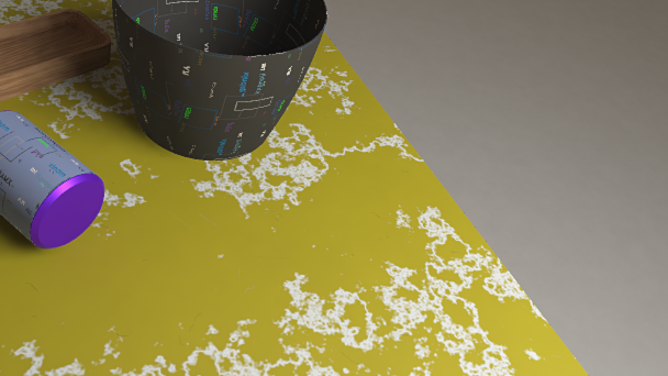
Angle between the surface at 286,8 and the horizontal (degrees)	82
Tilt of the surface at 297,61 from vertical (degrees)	4
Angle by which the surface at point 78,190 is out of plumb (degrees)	0
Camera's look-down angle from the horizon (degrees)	42
